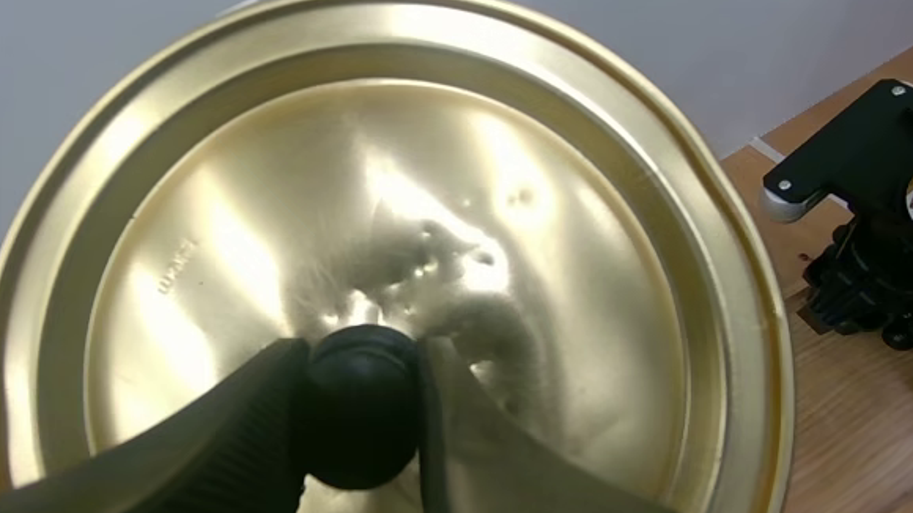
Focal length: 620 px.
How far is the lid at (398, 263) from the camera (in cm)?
13.4
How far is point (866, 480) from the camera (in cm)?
40.3
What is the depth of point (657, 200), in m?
0.134
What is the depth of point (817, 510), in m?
0.400
